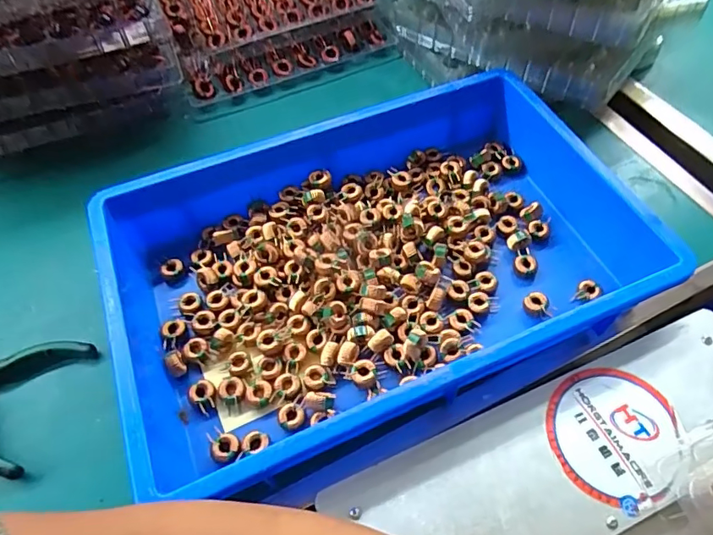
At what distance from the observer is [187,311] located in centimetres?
46.1

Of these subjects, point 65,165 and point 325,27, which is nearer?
point 65,165

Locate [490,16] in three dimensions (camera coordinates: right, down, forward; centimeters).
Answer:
(14.6, -27.3, 54.1)

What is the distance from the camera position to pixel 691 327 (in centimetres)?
39.0

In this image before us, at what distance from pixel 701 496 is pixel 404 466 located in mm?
192

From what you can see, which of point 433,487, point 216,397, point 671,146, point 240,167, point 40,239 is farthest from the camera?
point 671,146

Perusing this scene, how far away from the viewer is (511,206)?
0.50 m

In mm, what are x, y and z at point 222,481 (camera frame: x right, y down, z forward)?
(-82, 132, 319)

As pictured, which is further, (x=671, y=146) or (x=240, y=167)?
(x=671, y=146)

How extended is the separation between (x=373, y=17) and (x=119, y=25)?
0.32 m

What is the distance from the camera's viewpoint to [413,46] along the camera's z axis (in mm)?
648

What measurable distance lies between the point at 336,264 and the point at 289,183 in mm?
114

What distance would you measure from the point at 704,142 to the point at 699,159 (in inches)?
0.88

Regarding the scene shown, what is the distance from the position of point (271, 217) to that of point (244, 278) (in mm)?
67

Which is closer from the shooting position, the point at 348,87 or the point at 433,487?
the point at 433,487

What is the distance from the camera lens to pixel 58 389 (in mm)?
446

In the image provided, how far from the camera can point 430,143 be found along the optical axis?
54.7 centimetres

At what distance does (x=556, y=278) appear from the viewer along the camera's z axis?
46.1 cm

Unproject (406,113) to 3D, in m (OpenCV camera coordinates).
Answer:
(0.051, -0.155, 0.509)

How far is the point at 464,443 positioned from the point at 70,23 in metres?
0.52

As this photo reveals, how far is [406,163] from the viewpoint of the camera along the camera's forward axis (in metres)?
0.55

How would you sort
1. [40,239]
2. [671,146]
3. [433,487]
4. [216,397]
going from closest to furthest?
[433,487] → [216,397] → [40,239] → [671,146]

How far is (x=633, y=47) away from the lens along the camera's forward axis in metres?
0.53
